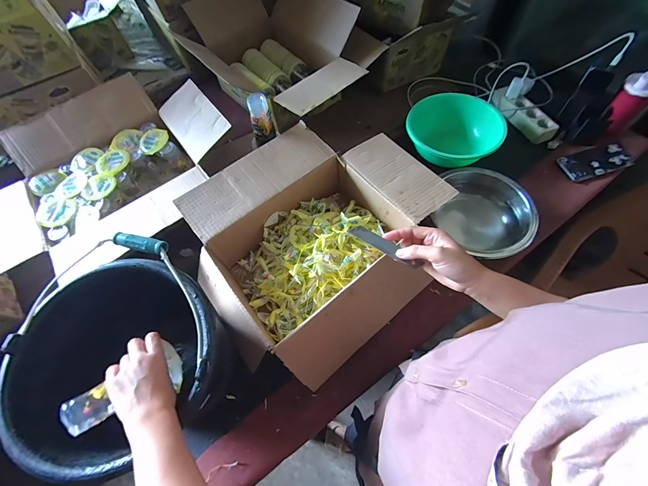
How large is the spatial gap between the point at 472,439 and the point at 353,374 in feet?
1.280

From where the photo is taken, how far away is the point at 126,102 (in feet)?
2.410

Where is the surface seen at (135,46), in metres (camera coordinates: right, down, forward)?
(-0.688, -0.715, 1.072)

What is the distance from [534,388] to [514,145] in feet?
2.639

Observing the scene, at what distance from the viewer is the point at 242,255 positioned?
0.664m

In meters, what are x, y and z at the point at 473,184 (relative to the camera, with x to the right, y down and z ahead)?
(0.350, -0.137, 0.691)

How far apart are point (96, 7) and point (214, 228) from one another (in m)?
0.989

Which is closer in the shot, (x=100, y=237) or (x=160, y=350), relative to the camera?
(x=160, y=350)

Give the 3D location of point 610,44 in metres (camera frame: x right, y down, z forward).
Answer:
(0.745, -0.516, 0.765)

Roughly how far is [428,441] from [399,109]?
895 millimetres

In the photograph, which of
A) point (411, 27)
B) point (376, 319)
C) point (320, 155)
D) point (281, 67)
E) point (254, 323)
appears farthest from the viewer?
point (281, 67)

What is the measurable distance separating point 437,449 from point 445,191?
1.560 ft

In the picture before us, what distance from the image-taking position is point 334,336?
507 mm

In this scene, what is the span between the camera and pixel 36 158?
695 mm

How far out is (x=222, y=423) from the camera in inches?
21.13

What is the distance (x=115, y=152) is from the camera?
69.3 cm

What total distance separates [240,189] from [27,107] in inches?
27.92

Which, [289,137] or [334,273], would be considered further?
[289,137]

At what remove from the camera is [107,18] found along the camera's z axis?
0.950m

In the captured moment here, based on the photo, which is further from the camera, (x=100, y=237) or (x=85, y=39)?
(x=85, y=39)

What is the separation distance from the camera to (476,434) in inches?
8.19

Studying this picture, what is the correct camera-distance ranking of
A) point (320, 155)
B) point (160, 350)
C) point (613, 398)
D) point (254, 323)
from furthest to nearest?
point (320, 155)
point (254, 323)
point (160, 350)
point (613, 398)

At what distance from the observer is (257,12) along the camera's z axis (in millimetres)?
916
